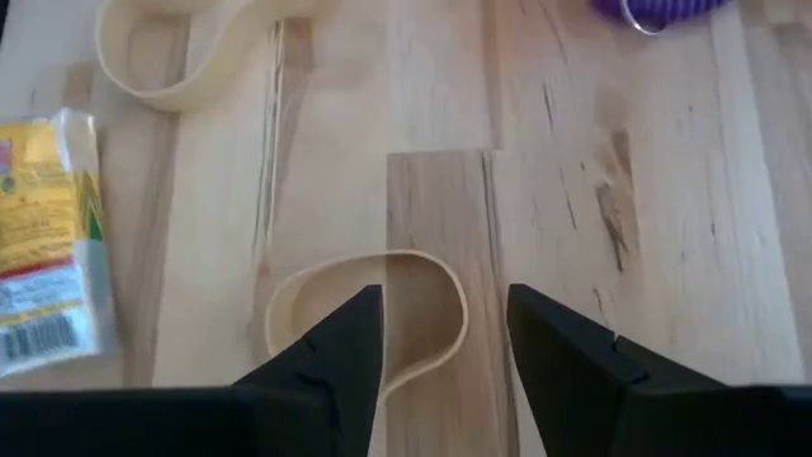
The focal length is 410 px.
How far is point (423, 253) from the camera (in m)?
0.146
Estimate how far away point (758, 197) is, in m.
0.137
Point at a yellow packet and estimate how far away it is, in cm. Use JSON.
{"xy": [57, 321], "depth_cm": 14.0}
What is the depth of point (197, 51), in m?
0.177
